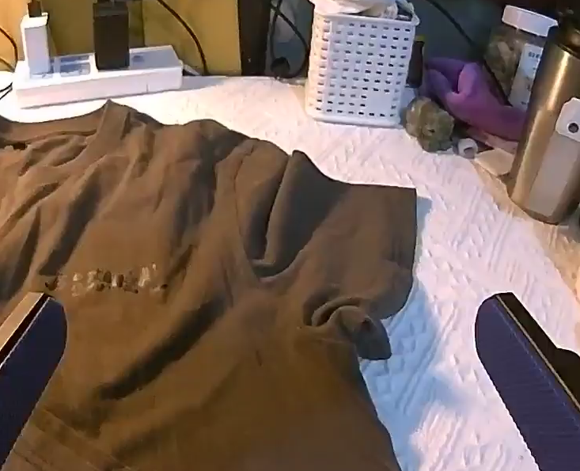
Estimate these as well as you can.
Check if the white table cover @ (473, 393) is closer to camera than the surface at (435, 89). yep
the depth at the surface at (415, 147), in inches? 18.1 in
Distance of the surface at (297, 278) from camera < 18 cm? nope
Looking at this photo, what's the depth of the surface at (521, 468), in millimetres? 233 mm
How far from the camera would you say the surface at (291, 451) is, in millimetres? 234 mm
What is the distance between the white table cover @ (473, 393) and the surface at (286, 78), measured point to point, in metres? 0.405 m
